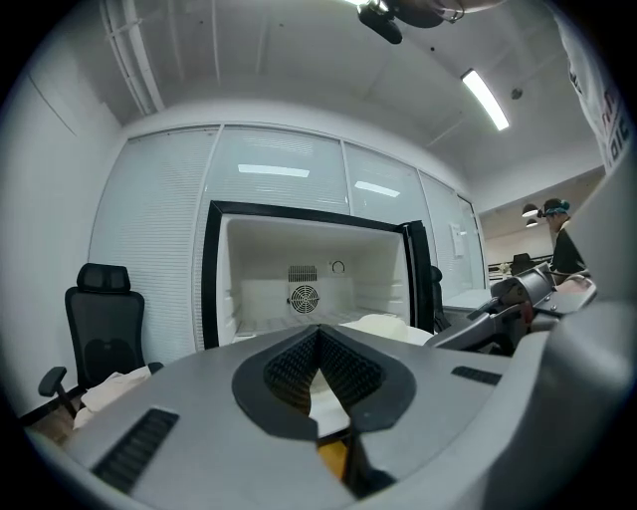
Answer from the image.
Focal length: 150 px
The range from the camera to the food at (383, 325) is 6.2 inches.
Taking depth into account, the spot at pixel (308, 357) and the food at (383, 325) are 4.2 inches apart.
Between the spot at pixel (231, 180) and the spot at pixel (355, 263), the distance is 37.5 inches.
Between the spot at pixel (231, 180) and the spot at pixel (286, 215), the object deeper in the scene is the spot at pixel (231, 180).
